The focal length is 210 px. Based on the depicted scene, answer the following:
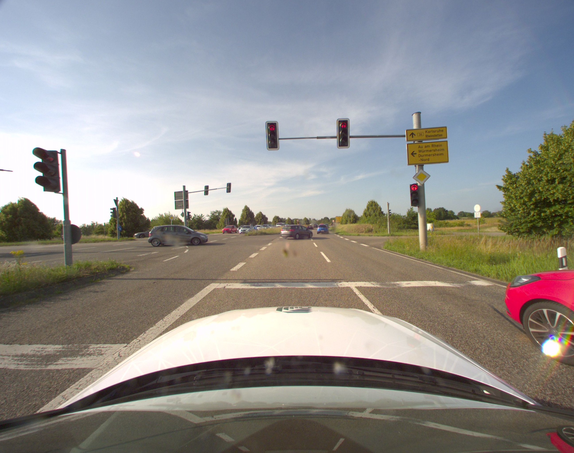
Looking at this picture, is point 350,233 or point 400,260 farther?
point 350,233

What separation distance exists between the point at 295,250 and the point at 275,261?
3.64m

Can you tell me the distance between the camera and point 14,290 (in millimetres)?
4474

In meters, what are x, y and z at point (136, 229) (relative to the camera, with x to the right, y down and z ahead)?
(-29.56, 0.71, 41.22)

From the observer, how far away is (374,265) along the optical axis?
797 cm

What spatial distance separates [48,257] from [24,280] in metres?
9.19

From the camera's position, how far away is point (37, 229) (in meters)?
36.6

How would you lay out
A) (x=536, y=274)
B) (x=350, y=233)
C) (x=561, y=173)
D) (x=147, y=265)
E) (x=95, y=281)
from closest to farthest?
(x=536, y=274), (x=95, y=281), (x=147, y=265), (x=561, y=173), (x=350, y=233)

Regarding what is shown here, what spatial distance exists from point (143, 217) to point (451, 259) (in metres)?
51.8

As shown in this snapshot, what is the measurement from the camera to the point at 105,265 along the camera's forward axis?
7.13 meters

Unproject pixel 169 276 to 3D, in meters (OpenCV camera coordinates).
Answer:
(-3.67, 1.54, 6.51)

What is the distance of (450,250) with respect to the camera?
8.99 m

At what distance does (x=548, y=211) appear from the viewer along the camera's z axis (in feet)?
40.1

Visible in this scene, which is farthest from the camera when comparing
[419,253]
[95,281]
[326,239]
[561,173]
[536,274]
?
[326,239]

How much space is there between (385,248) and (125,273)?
1267 centimetres

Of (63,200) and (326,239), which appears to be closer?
(63,200)

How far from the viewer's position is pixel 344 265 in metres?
7.87

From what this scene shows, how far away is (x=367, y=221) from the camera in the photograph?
3524cm

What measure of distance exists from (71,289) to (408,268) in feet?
31.8

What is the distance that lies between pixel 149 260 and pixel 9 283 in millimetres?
5102

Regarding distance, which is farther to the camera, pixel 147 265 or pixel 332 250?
pixel 332 250

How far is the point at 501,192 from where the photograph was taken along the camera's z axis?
14529 mm

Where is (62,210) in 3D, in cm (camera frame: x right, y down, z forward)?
(-646, -41, 607)
